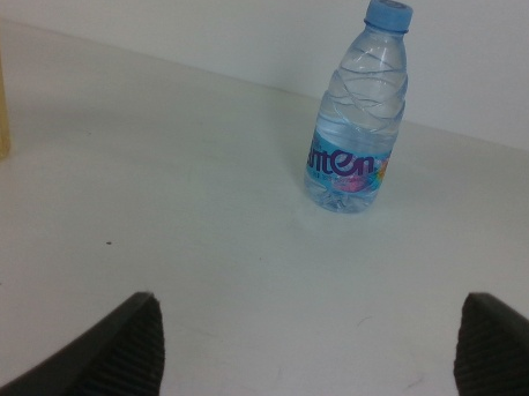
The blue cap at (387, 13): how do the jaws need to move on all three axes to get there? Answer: 6.1 cm right / 5.9 cm up / 27.4 cm forward
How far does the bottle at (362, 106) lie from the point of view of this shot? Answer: 37.9 cm
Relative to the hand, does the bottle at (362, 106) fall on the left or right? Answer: right
